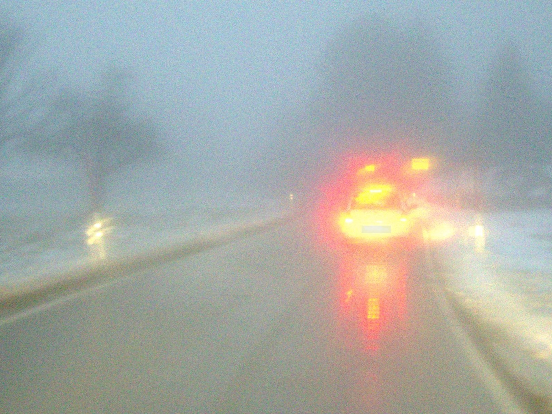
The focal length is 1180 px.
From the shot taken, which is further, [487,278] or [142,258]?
[142,258]

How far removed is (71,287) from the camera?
16.8m

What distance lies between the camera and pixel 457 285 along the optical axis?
708 inches

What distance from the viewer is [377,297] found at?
86.8 ft

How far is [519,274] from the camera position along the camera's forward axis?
17089mm

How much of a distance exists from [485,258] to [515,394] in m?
11.3

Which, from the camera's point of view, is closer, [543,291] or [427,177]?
[543,291]

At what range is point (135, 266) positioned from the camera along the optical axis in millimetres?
21235

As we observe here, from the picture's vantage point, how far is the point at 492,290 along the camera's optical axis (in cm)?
1661

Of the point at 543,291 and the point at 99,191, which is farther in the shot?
the point at 99,191

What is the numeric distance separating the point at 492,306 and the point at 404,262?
37.1 ft

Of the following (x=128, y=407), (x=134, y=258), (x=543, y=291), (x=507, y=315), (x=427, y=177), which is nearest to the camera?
(x=128, y=407)

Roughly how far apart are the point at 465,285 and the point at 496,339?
19.5 ft

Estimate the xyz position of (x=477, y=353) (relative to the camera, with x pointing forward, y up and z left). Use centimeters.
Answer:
(1112, -137, -190)

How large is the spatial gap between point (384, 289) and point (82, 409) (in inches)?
741

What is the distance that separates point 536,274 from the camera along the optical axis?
56.4 feet

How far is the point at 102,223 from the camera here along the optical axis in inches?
827

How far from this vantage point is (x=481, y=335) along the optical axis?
12.1 metres

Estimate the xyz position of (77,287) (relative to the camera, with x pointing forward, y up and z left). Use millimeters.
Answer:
(16794, -1131, 2807)

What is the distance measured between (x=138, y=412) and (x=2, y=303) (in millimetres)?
6864

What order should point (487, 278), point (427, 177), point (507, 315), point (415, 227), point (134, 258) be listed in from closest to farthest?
point (507, 315)
point (487, 278)
point (134, 258)
point (415, 227)
point (427, 177)

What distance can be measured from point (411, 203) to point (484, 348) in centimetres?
1528

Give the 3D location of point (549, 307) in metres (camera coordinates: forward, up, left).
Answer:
(13.91, -1.17, -3.23)
